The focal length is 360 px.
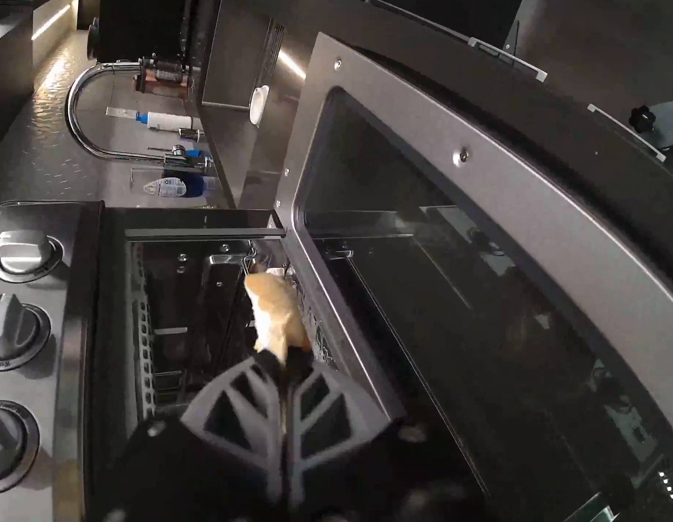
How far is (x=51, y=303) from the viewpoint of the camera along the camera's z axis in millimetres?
198

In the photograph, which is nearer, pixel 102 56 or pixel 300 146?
pixel 300 146

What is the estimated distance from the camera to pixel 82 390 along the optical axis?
175 millimetres

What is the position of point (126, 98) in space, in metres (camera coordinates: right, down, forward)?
(-0.801, -0.637, 1.221)

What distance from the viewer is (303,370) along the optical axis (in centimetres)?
10.4

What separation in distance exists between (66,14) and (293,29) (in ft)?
6.44

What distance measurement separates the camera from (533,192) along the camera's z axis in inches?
5.64

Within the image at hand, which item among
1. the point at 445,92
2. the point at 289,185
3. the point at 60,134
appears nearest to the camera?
the point at 445,92

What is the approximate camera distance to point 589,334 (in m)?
0.13

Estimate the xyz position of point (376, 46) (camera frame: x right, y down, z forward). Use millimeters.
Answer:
(43, -209, 339)

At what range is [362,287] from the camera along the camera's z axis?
1.190 ft

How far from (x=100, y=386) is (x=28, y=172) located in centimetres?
95.3

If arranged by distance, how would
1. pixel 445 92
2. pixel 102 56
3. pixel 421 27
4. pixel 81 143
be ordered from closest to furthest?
pixel 445 92 → pixel 421 27 → pixel 81 143 → pixel 102 56

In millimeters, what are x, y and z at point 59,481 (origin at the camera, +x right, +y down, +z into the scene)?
(-131, 108, 135)

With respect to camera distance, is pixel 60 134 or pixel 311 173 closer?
pixel 311 173

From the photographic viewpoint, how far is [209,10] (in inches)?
41.16

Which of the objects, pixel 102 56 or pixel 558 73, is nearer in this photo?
pixel 558 73

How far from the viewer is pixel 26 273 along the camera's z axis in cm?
20.3

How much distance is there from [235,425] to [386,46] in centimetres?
35.3

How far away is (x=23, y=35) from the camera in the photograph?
34.57 inches

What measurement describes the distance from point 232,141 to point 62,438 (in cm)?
96.1

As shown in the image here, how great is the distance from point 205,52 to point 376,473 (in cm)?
133.0
